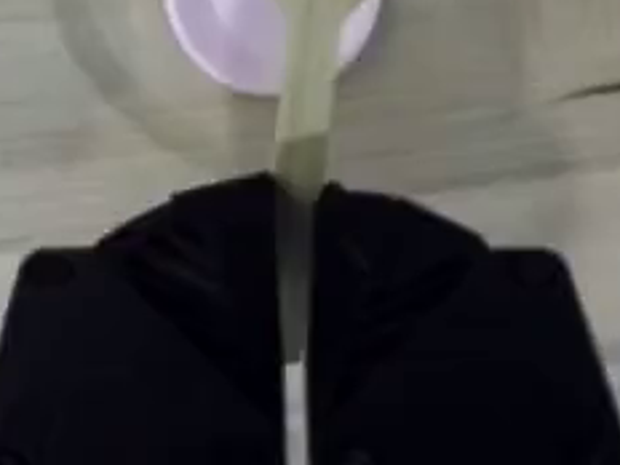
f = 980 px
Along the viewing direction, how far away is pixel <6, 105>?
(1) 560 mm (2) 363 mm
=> (2)
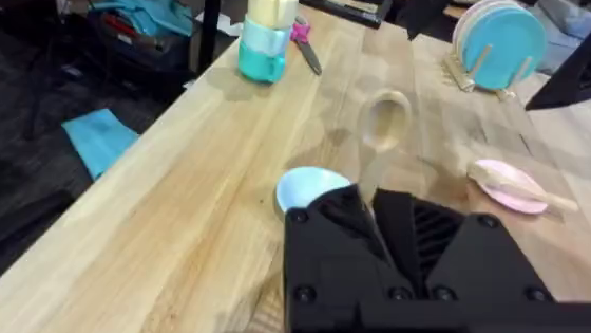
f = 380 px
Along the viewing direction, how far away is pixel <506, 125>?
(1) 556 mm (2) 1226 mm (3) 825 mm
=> (1)
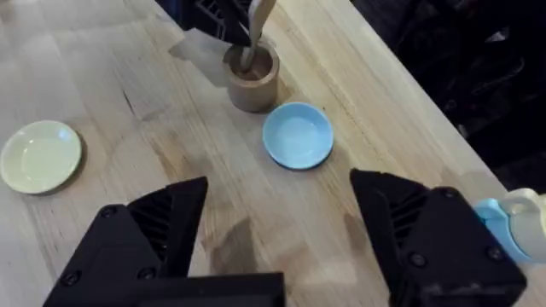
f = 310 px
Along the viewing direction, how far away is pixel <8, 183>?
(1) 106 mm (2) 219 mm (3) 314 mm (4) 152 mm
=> (3)
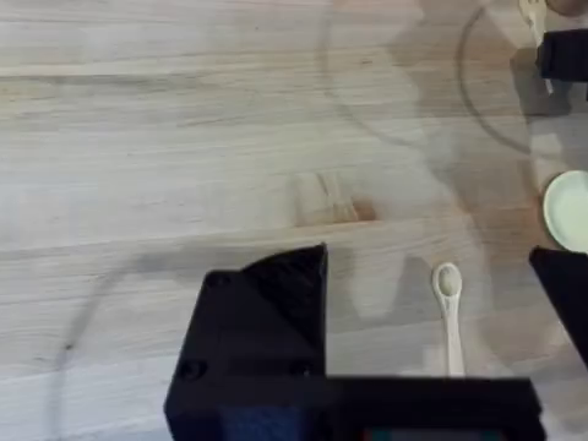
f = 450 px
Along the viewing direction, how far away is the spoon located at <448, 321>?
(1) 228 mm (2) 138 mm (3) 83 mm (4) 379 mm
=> (4)
